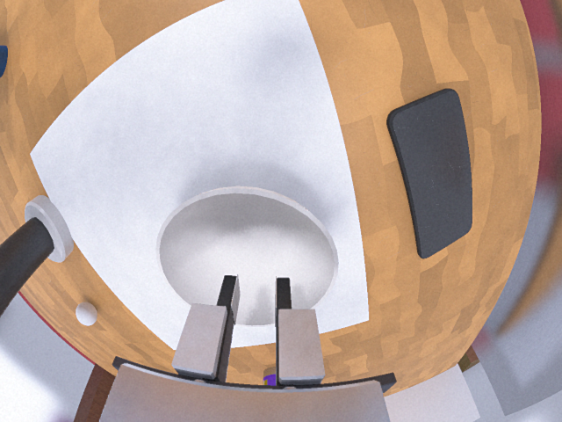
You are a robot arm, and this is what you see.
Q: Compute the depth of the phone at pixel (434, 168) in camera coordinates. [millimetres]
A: 155 millimetres
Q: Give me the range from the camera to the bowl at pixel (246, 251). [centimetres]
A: 19.0 centimetres
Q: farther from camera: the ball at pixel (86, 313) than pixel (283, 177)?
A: yes
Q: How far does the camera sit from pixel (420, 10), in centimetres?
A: 9.9 centimetres
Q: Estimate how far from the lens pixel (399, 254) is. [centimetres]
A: 20.7 centimetres
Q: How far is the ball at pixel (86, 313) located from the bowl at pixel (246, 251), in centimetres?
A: 29.9 centimetres
